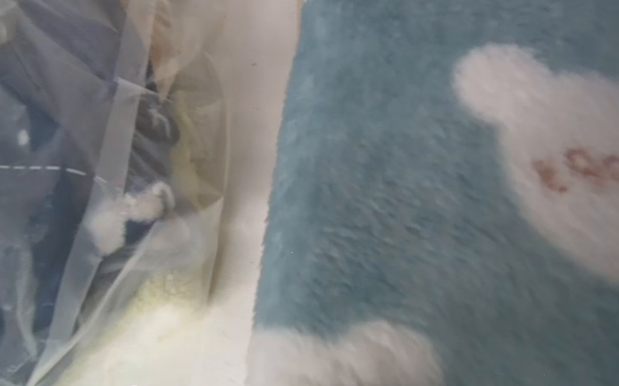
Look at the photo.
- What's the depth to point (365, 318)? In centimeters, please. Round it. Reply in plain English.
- Along the camera's viewing axis, point (365, 318) is 8 centimeters out.
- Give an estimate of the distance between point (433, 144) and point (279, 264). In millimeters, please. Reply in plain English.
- The distance from point (433, 144) to point (279, 264) is 42 millimeters.
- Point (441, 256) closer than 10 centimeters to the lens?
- yes
